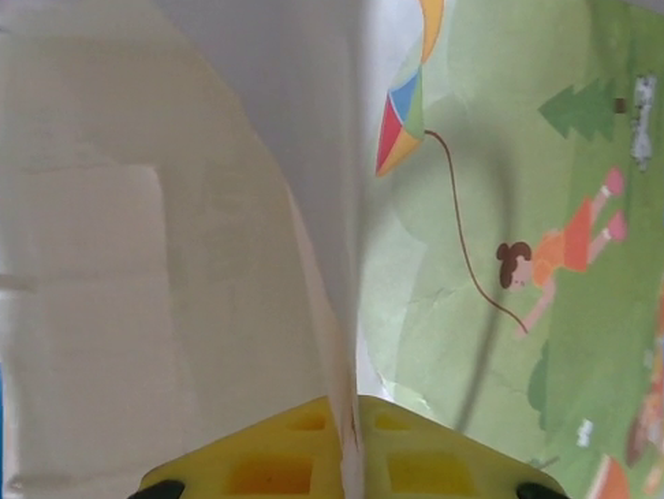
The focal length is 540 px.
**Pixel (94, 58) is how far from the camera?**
Roughly 0.158 metres.

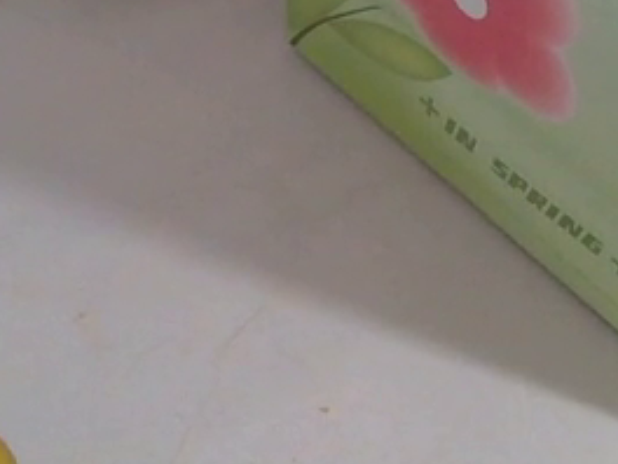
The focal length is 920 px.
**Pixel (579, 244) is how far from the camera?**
Roughly 0.250 metres.

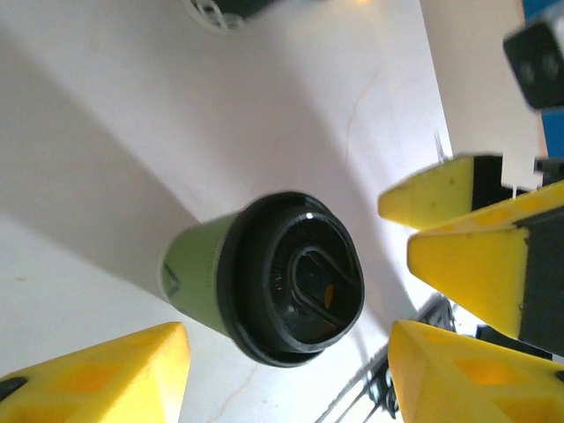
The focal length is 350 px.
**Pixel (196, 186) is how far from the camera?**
Roughly 0.266 metres.

